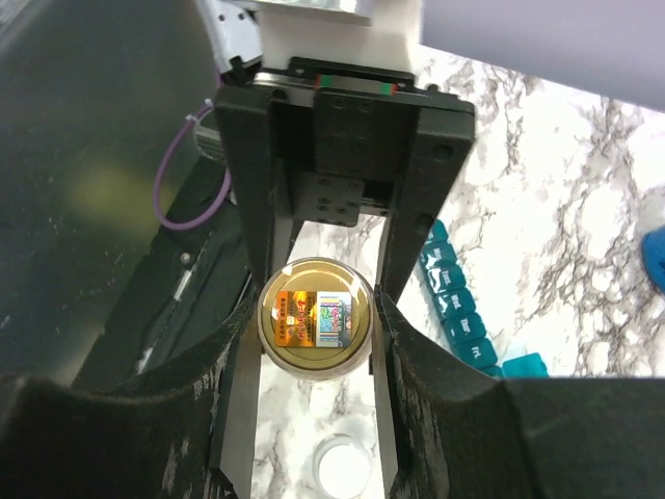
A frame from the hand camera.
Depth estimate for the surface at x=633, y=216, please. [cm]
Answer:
about 51.5cm
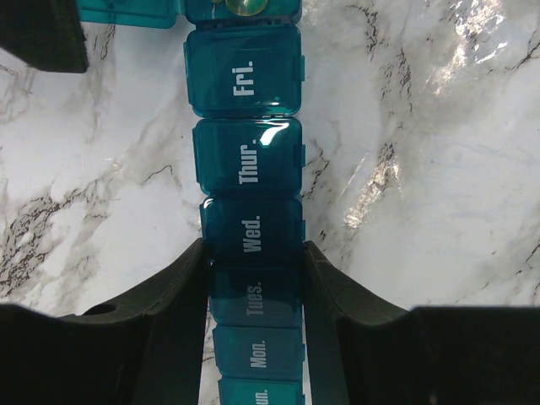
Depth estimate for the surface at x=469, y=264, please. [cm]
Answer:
about 15.0cm
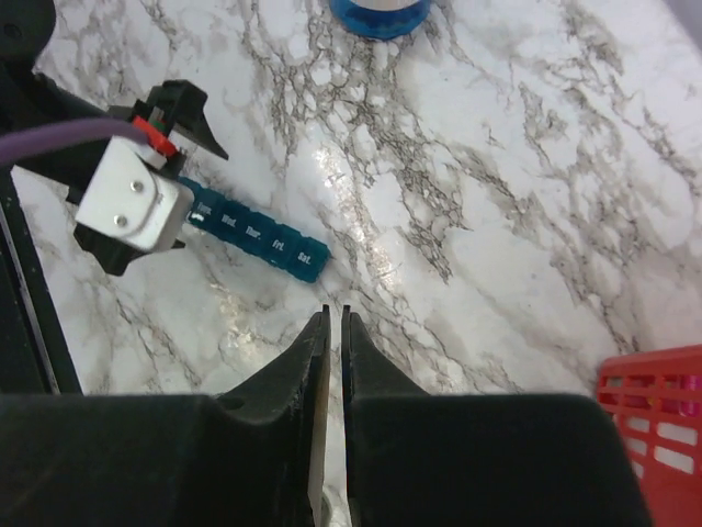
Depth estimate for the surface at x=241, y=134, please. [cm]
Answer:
about 45.7cm
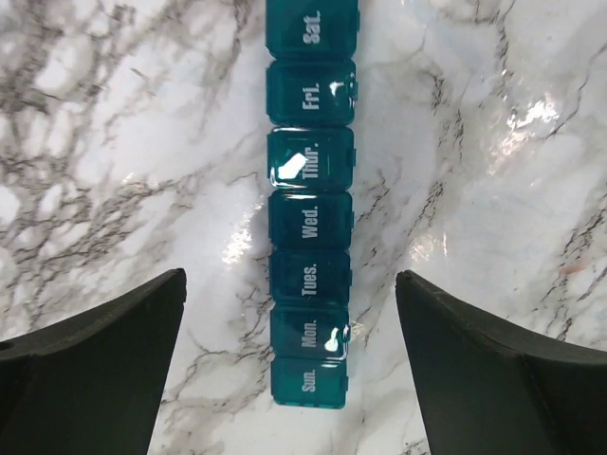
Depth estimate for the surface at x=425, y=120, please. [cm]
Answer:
about 18.3cm
